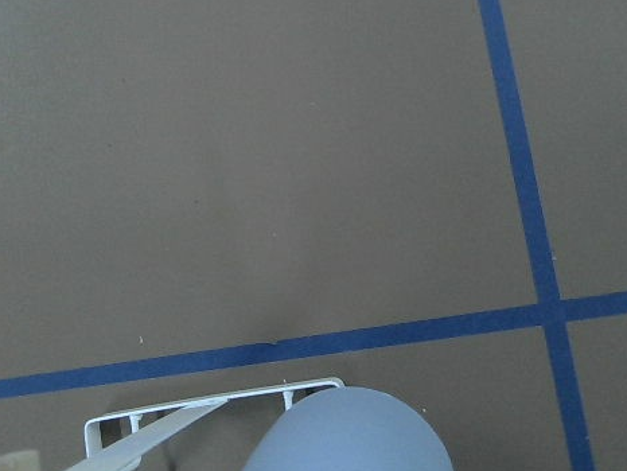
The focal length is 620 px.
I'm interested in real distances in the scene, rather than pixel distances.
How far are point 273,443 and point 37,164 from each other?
23.3cm

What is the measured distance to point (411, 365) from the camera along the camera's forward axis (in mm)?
316

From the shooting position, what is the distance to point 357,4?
13.16 inches

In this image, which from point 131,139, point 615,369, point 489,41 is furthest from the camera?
point 131,139

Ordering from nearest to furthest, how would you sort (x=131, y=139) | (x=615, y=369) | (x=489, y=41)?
(x=615, y=369)
(x=489, y=41)
(x=131, y=139)

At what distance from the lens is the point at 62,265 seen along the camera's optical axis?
0.345 metres

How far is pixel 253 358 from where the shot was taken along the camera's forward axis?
1.069ft

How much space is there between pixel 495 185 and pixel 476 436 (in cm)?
12.3

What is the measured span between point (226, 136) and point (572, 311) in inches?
7.74

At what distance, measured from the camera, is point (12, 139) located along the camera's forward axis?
355 millimetres

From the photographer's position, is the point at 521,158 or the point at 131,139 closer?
the point at 521,158

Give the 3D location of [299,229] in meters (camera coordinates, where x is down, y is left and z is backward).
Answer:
(-0.003, 0.007, -0.329)

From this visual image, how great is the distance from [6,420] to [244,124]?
20.9 cm

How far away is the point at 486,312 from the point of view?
0.313 m

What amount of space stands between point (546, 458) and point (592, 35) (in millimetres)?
209

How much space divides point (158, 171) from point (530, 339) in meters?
0.212

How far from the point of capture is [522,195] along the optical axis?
0.315m

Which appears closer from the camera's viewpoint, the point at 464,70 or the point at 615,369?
the point at 615,369

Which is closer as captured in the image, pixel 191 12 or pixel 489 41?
pixel 489 41

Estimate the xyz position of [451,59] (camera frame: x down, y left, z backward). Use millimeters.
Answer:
(-92, -72, -325)

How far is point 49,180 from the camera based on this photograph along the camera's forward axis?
1.148ft

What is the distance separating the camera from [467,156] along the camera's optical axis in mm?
320

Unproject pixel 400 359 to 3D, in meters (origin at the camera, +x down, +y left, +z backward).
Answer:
(0.062, -0.043, -0.317)
